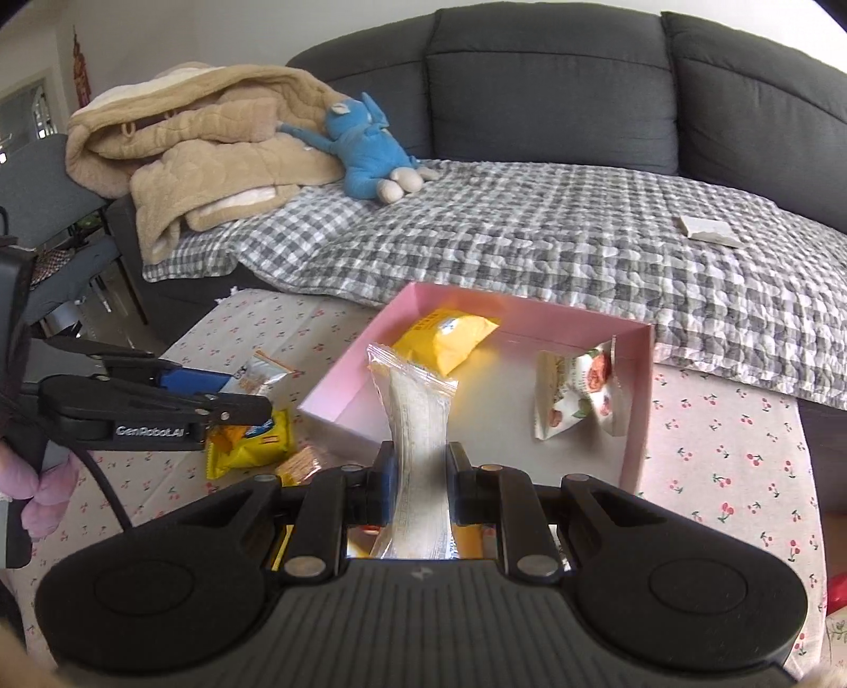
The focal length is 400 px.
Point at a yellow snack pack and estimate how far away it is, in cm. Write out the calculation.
Location: (442, 337)
Opposite edges: (425, 316), (467, 357)
Size in the image = sqrt((467 - 425)^2 + (357 - 316)^2) = 59 px
True size: about 5.3 cm
Depth = focal length * true size / size in the image = 400 * 5.3 / 59 = 35.9 cm
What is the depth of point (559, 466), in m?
0.277
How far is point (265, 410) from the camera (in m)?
0.230
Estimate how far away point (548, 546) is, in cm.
6.1
